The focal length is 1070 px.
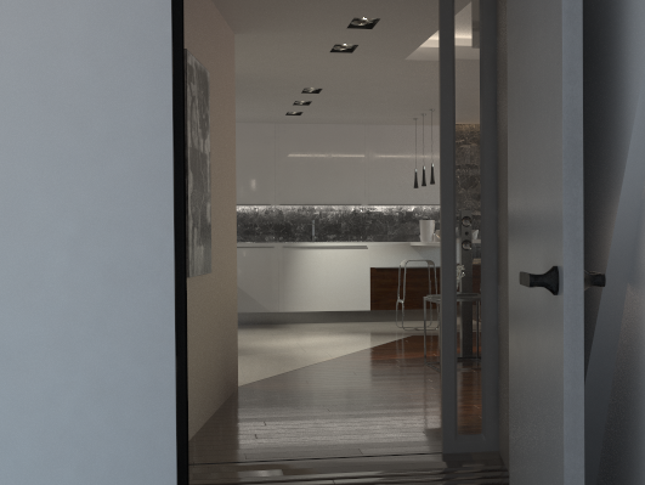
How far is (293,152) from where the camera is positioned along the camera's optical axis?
13550 millimetres

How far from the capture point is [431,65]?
8.94 m

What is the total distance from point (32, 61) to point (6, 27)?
104 millimetres

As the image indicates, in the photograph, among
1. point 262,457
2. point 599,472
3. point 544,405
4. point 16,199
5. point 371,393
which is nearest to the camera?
point 544,405

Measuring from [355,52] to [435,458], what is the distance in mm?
4183

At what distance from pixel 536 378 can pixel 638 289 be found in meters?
0.38

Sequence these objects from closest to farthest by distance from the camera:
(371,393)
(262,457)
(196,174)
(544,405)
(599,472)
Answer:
(544,405), (599,472), (262,457), (196,174), (371,393)

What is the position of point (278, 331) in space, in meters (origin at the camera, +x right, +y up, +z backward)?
(-0.49, -1.01, -12.21)

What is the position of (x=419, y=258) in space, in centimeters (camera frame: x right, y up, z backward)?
(123, -20, -1338)

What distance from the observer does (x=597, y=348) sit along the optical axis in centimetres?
238

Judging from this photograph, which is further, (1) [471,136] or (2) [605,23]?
(1) [471,136]

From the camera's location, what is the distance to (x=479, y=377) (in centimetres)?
520

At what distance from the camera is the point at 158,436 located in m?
2.84

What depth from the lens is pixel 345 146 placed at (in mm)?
13630

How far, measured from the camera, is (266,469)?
4893 millimetres

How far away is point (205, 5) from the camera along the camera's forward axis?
6.36m

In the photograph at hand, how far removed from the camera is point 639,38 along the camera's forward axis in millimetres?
2004

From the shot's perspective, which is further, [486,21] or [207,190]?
[207,190]

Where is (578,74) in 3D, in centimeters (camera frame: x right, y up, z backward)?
(50, 33, -205)

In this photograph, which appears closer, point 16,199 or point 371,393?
point 16,199

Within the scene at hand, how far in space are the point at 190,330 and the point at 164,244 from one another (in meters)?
2.92

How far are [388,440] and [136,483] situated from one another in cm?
285

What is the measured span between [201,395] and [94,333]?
3.28 m
